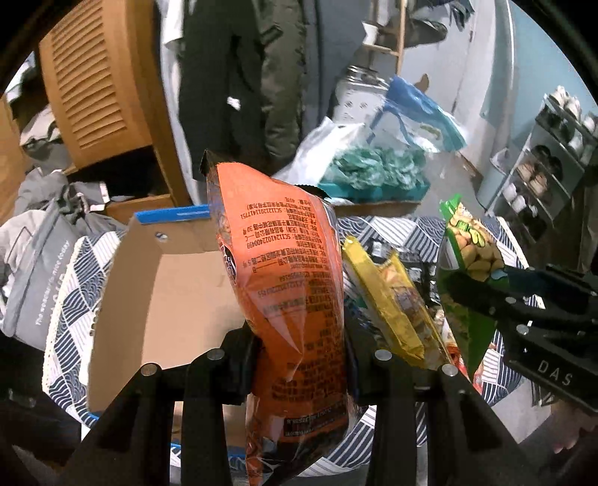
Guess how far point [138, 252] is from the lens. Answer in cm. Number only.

30.5

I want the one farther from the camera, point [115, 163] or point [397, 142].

point [115, 163]

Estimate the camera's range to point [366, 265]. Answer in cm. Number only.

32.9

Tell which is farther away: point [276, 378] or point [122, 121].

point [122, 121]

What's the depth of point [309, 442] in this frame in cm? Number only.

6.7

